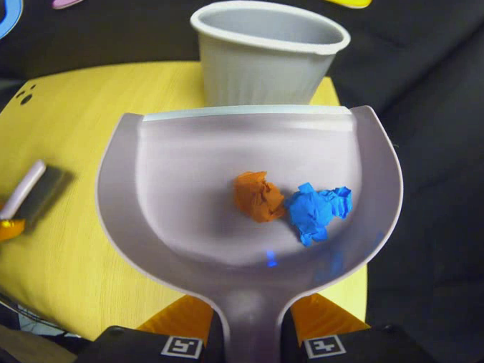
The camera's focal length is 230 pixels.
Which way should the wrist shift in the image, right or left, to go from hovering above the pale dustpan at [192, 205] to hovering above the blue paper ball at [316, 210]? right
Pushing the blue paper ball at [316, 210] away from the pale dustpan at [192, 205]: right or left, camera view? right
